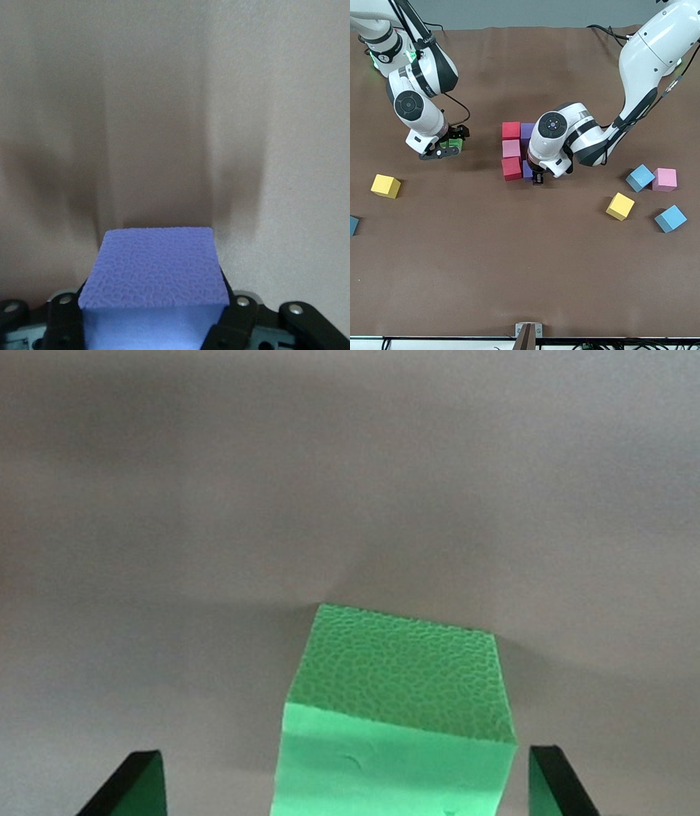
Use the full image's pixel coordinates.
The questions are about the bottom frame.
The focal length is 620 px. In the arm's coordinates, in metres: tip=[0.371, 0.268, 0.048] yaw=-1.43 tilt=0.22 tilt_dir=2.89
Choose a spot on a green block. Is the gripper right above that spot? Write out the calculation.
Green block: at (388, 762)
Where the gripper would land: (347, 758)
Gap right in the picture ≈ 0.011 m
Gap up in the picture ≈ 0.004 m
Picture right, in the arm's axes = (cos(yaw), sin(yaw)) = (cos(-1.43), sin(-1.43)) = (0.140, -0.990)
Picture up, in the arm's axes = (-sin(yaw), cos(yaw)) = (0.990, 0.140)
Move = gap right × picture right + gap up × picture up = 0.011 × (0.140, -0.990) + 0.004 × (0.990, 0.140) = (0.005, -0.010) m
Target = tip + move = (0.371, 0.268) + (0.005, -0.010) = (0.376, 0.258) m
Length of the move = √(0.005² + (-0.010)²) = 0.011 m
Lined up (within 0.02 m)? 0.011 < 0.02, so yes
